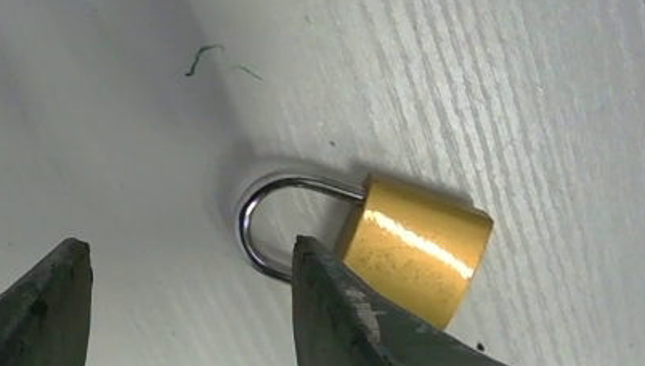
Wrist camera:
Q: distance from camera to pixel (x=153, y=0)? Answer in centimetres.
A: Pixel (x=153, y=0) appears at a camera distance of 15.7 centimetres.
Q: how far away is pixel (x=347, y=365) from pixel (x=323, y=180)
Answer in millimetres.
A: From pixel (x=323, y=180) to pixel (x=347, y=365) it is 85 millimetres.
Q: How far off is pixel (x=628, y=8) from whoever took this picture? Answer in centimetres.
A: The distance from the camera to pixel (x=628, y=8) is 17.1 centimetres.
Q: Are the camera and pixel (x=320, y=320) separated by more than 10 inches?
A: no
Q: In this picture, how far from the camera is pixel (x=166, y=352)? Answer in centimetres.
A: The distance between the lens and pixel (x=166, y=352) is 18.7 centimetres.
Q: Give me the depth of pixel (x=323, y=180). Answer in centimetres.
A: From the viewpoint of this photo, pixel (x=323, y=180) is 17.5 centimetres away.
